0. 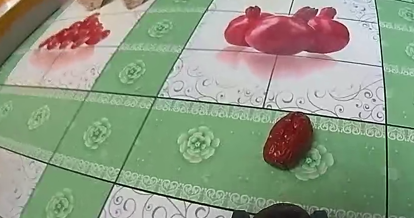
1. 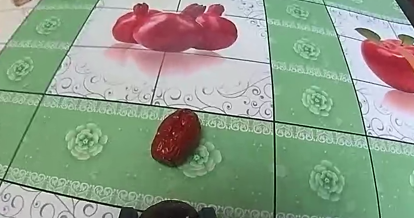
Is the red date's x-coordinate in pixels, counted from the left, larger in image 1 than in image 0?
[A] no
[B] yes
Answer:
A
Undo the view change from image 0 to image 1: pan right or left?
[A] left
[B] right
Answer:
A
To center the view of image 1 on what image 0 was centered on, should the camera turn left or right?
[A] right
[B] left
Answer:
B
